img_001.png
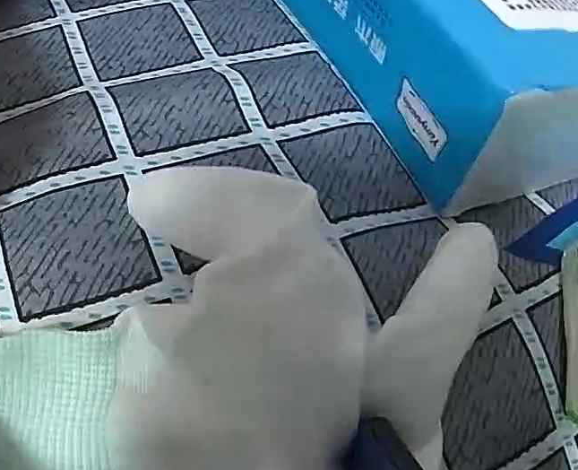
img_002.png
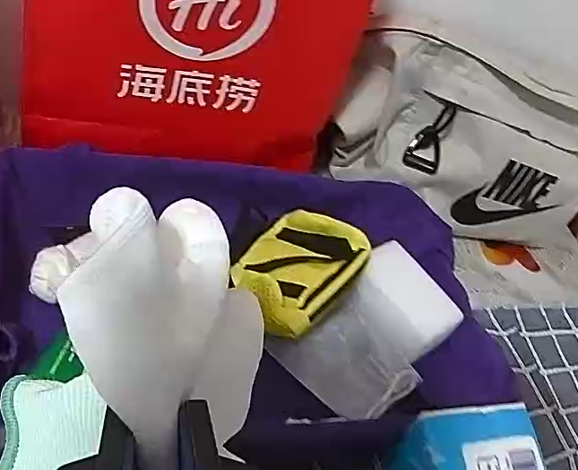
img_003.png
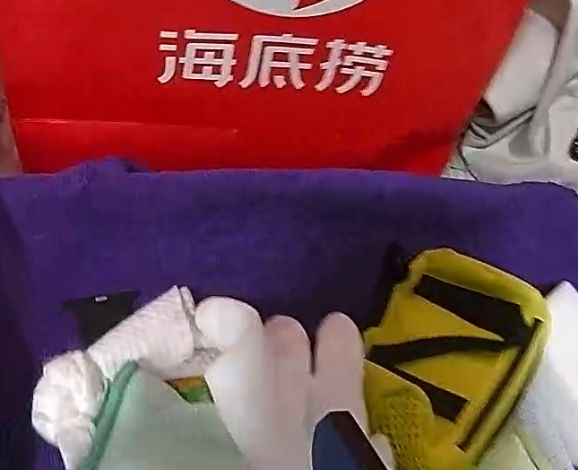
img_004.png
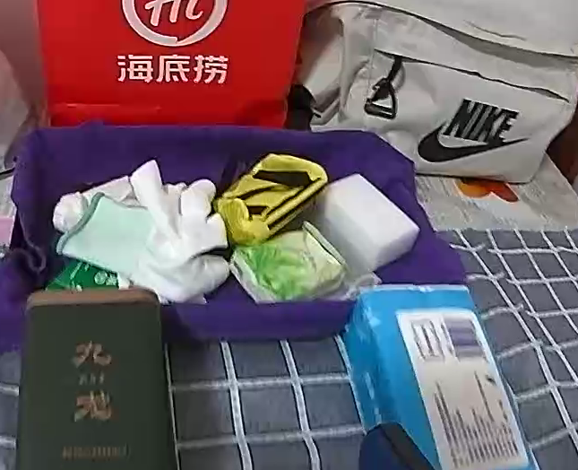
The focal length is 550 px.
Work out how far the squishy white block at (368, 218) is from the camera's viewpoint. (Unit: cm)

45.1 centimeters.

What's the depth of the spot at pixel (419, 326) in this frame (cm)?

34.1 centimeters.

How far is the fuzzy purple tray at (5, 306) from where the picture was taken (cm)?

30.6 centimeters.

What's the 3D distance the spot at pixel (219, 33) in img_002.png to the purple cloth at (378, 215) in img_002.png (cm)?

19.6 centimeters.

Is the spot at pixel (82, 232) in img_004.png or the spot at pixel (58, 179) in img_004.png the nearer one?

The spot at pixel (82, 232) in img_004.png.

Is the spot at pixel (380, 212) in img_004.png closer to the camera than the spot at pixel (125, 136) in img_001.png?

No.

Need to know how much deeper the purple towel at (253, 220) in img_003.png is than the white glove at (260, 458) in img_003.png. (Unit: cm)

9.0 centimeters.

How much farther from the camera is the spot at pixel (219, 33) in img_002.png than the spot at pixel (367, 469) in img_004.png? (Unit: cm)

22.7 centimeters.

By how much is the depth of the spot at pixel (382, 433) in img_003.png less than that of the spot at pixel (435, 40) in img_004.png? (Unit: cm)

30.6 centimeters.

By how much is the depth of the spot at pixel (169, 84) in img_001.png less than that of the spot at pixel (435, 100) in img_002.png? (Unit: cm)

26.7 centimeters.

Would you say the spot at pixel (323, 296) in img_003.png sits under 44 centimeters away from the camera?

Yes.

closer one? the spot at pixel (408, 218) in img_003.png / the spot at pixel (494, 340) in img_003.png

The spot at pixel (494, 340) in img_003.png.

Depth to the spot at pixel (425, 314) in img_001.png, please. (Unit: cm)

11.3 centimeters.

